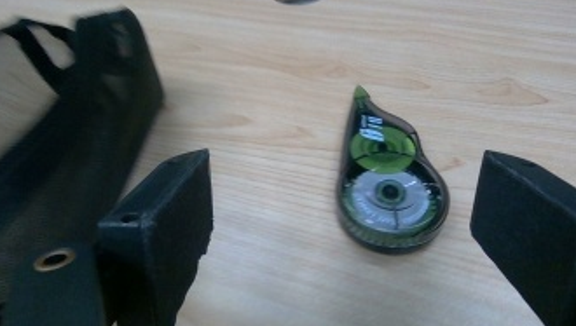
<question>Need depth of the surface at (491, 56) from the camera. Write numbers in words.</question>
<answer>ten inches</answer>
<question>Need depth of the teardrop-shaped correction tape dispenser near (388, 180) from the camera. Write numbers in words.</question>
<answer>seven inches</answer>
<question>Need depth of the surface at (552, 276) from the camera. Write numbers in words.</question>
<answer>three inches</answer>
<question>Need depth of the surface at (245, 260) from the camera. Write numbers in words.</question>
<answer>seven inches</answer>
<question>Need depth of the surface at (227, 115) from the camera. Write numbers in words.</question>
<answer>nine inches</answer>
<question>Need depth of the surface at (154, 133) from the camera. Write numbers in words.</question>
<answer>nine inches</answer>
